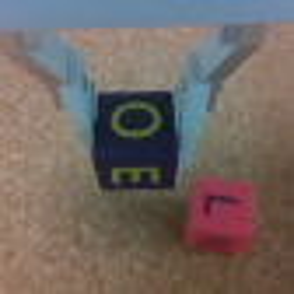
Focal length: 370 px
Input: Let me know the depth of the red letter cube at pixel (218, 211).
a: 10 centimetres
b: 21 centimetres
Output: b
